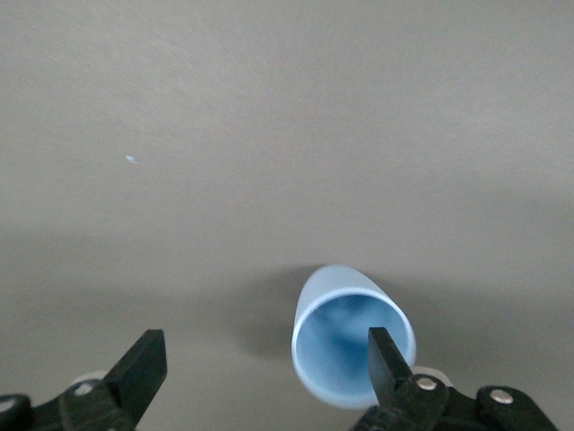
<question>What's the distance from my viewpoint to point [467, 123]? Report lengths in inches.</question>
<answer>about 11.9 inches</answer>
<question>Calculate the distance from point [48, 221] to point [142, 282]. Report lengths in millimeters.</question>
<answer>about 100 millimeters</answer>
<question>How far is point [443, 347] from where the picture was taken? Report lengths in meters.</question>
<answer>about 0.326 meters</answer>
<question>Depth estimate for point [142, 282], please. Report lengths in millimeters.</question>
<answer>about 320 millimeters</answer>
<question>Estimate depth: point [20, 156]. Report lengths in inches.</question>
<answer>about 12.0 inches</answer>
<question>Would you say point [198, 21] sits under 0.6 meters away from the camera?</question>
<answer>yep</answer>
